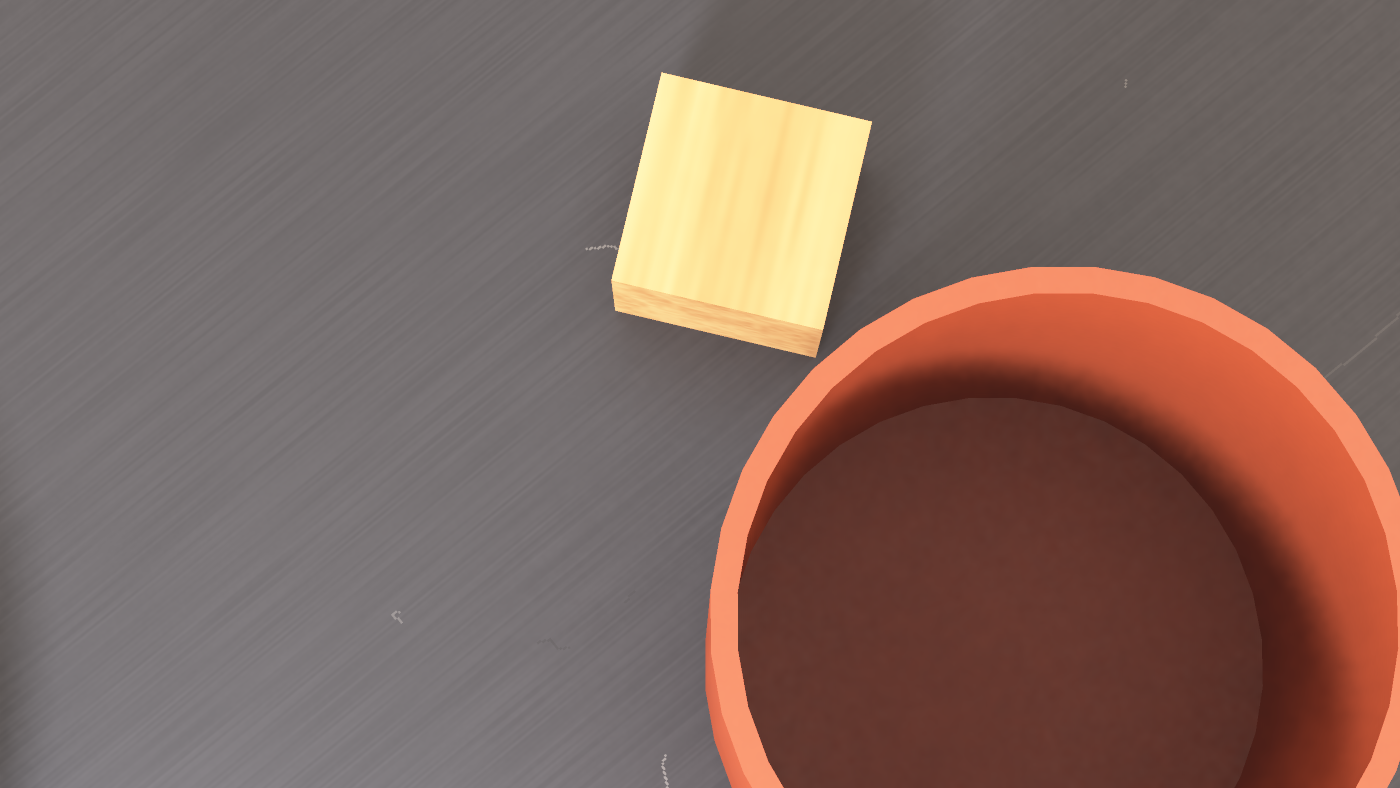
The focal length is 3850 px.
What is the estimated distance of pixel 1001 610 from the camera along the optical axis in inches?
20.68

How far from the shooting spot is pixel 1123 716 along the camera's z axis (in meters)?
0.52

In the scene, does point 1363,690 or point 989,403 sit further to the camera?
point 989,403

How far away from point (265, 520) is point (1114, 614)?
11.7 cm

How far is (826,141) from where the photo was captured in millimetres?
508

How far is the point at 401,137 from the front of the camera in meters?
0.54

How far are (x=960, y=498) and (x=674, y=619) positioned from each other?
0.04m

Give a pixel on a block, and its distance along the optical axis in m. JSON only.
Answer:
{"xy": [739, 214], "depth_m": 0.507}

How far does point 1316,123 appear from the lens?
1.764 feet

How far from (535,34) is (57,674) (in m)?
0.11

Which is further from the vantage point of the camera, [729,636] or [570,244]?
[570,244]

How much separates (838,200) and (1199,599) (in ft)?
0.25

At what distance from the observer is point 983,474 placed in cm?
52.7

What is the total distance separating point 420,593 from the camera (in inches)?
20.84

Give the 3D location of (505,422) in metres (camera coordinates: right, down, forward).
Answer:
(-0.027, 0.004, 0.532)

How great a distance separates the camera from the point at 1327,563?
46.5cm

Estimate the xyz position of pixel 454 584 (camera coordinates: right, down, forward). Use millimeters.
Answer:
(-34, 26, 529)
